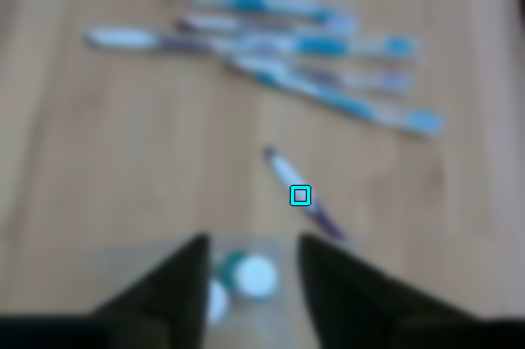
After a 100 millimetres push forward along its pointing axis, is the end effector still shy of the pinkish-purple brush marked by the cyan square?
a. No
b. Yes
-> b. Yes
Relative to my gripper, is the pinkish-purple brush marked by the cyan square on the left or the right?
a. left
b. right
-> b. right
